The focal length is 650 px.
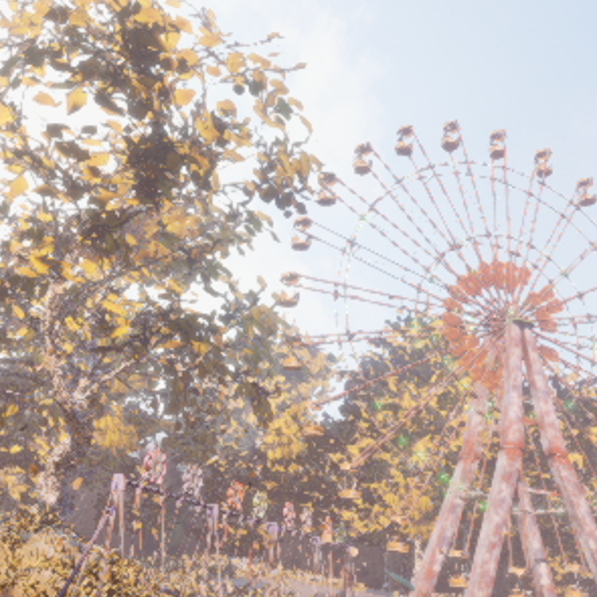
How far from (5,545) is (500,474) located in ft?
120

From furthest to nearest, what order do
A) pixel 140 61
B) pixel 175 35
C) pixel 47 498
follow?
pixel 47 498, pixel 175 35, pixel 140 61

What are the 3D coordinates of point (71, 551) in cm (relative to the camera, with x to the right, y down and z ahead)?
(-1111, 1237, 3063)

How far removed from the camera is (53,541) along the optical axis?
30495mm

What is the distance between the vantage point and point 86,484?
242 feet

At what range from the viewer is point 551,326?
2507 inches

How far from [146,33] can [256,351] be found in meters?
19.5

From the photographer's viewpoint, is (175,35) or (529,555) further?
(529,555)

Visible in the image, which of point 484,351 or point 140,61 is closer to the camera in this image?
point 140,61

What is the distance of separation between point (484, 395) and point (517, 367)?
4212 millimetres

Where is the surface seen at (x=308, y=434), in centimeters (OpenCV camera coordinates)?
(66, 1054, 4978)

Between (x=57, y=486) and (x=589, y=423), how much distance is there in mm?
65156

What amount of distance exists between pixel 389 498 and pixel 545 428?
14.3 metres

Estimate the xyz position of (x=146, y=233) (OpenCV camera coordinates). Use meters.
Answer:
(-8.12, -3.38, 34.03)

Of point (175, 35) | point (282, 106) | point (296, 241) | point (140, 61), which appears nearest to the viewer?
point (140, 61)

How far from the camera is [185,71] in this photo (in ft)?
91.1

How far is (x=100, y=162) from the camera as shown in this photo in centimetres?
2875

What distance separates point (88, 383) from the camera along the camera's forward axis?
4195cm

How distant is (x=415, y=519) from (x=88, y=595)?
37877 millimetres

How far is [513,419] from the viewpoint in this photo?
53.3 meters

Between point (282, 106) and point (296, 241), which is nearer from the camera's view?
point (282, 106)

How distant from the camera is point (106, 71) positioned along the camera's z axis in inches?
959

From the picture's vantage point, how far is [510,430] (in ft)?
173
